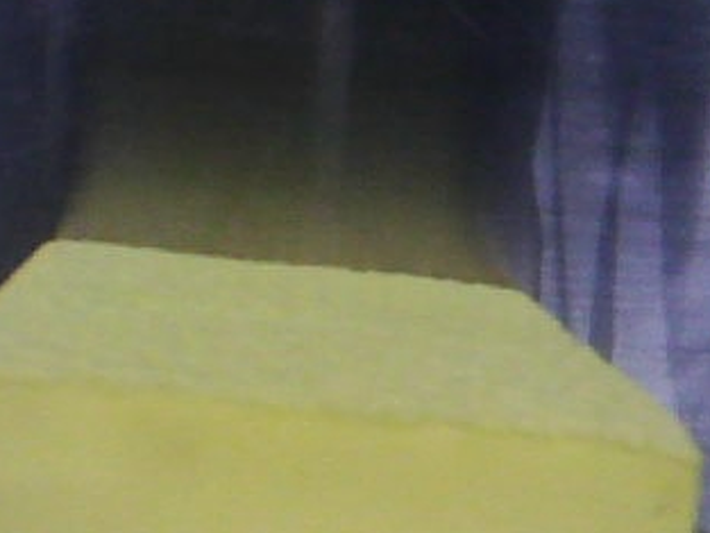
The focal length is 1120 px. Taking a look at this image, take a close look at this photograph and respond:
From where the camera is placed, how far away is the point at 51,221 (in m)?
0.139

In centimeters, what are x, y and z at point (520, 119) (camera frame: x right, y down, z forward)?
(2.0, -1.8, 14.2)

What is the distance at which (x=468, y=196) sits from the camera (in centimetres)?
14.3

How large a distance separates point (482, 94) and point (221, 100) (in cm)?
3.2

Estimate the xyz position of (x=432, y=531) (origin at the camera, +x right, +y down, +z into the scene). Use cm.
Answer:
(0.5, 1.8, 7.6)

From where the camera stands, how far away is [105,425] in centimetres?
7.3

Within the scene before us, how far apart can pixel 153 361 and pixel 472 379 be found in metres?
0.024

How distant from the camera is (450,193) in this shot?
143 millimetres

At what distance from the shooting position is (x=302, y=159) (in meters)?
0.140

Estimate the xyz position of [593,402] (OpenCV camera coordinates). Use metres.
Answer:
(0.017, 0.010, 0.085)

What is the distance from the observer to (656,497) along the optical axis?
0.079 m

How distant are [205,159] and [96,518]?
0.072 meters

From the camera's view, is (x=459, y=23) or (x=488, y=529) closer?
(x=488, y=529)

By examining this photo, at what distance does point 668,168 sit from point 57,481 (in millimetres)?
95

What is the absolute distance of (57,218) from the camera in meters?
0.139

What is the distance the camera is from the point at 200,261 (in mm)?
113

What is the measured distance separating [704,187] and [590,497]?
77 mm

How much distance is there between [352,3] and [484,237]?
0.110 ft

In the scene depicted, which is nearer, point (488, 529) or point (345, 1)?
point (488, 529)

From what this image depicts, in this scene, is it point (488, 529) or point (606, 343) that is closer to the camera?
point (488, 529)

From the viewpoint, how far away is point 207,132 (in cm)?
13.8
